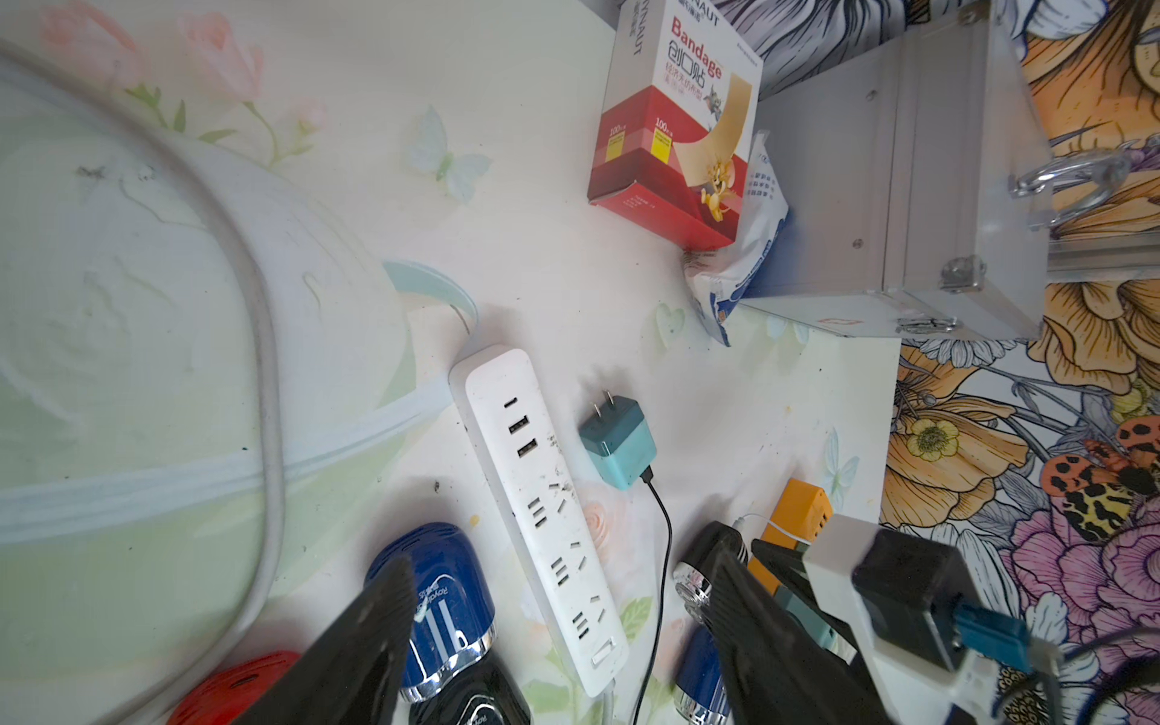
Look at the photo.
I'm about to grab the teal charger seen at [614, 434]. How wide is it? A rough figure will do.
=> Approx. 44 mm.
How much distance separates the camera from the white power strip seen at [493, 379]? A rough figure will do.
=> Approx. 213 mm.
